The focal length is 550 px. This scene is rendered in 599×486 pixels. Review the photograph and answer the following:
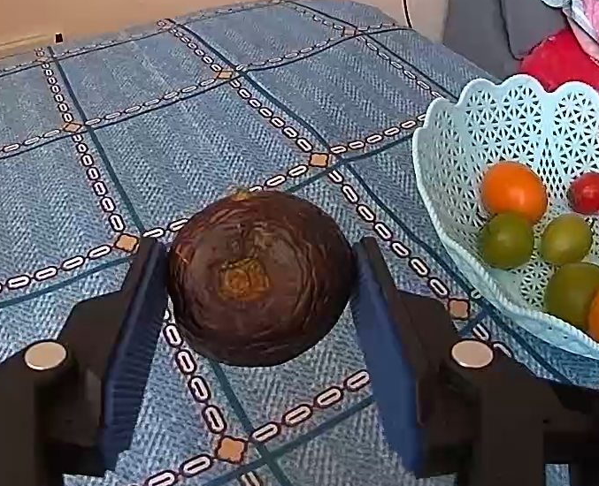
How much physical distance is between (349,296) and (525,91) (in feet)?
0.875

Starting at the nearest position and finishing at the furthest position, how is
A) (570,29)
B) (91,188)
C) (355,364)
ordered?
(355,364)
(91,188)
(570,29)

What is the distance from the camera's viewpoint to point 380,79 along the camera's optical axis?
0.409m

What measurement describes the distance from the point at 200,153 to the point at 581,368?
259 millimetres

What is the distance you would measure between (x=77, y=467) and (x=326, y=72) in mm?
378

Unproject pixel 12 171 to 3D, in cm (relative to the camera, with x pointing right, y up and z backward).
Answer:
(-18.7, 4.0, -32.0)

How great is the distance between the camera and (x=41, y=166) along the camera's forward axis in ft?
1.069

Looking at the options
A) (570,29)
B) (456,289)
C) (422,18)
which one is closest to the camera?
(456,289)

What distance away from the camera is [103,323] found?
9.1 centimetres

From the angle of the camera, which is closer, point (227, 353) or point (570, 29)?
point (227, 353)

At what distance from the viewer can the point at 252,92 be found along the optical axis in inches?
15.59

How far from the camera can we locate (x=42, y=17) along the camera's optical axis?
0.965m

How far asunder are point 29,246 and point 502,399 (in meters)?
0.271

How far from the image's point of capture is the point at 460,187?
302 mm

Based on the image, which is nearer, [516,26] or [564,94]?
[564,94]

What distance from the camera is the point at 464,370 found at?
0.269ft

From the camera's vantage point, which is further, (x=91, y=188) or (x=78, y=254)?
(x=91, y=188)

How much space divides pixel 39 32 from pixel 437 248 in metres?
1.020

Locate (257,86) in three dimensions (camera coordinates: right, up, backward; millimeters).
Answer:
(-32, 118, -397)

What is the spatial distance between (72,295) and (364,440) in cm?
15.7

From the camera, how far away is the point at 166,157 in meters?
0.341

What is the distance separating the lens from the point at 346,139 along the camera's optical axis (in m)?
0.353

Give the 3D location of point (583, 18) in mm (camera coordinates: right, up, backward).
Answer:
(757, 538, -1193)
